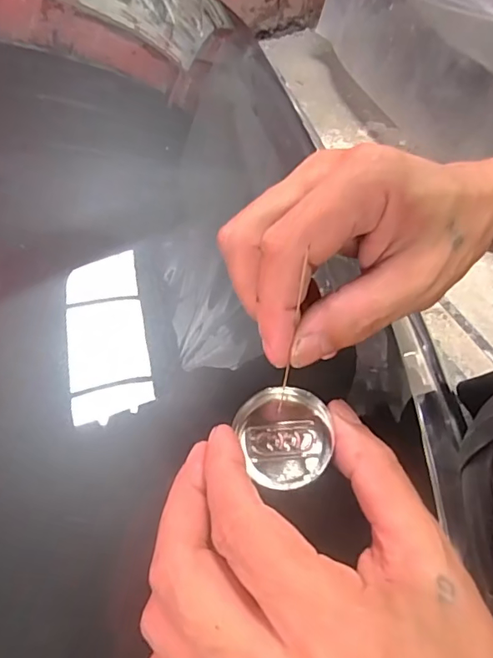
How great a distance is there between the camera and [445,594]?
165 mm

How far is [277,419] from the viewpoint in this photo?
0.219m

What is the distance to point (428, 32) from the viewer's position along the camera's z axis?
151.6 centimetres

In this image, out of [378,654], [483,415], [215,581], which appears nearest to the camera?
[378,654]

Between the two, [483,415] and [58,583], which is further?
[58,583]

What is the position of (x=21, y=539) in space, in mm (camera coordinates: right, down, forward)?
(-302, 282, 744)

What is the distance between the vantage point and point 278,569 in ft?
0.498

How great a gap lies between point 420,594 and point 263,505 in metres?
0.055

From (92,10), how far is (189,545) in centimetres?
133.8

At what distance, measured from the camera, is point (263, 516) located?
16.5 centimetres

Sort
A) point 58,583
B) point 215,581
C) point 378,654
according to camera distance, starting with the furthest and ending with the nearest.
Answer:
point 58,583 > point 215,581 > point 378,654

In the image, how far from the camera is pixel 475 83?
152.6 centimetres

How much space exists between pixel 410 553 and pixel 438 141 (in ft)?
7.276

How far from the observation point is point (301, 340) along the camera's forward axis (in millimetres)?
184

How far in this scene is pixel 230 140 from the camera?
65.8cm

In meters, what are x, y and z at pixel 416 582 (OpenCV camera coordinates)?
(0.056, 0.080, 0.164)

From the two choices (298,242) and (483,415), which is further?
(483,415)

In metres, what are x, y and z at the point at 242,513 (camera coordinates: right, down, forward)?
(0.000, 0.058, 0.165)

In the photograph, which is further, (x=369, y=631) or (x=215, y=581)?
(x=215, y=581)

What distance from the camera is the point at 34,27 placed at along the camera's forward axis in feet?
4.191

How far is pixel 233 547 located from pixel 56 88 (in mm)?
1538

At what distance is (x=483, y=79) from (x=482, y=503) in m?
1.589

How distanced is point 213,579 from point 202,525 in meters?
0.020
